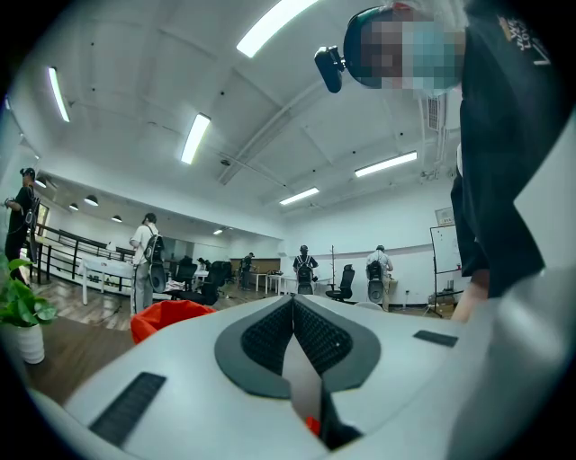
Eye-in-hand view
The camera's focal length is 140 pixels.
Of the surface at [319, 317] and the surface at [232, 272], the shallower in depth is the surface at [319, 317].
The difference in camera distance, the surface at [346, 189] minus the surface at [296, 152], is 87 centimetres.
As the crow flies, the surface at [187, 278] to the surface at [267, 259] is 353 centimetres.
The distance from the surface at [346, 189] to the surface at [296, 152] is 179 centimetres.
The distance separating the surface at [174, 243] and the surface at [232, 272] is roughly 253 centimetres.
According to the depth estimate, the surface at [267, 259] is 546 centimetres from the camera.
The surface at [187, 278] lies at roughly 210 centimetres from the camera.
